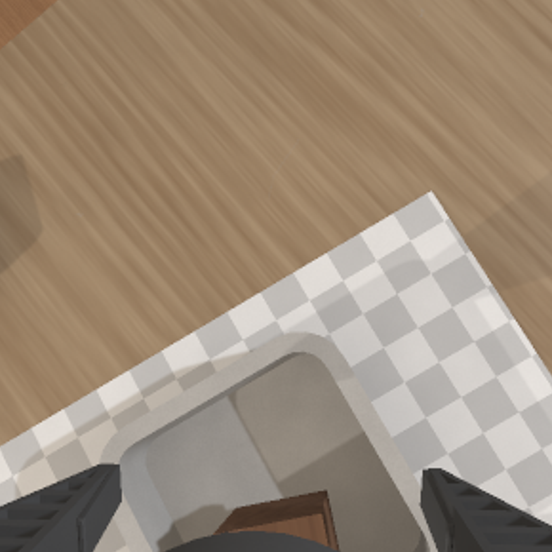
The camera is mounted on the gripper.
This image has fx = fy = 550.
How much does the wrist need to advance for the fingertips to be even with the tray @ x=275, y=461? Close to 5.1 centimetres.
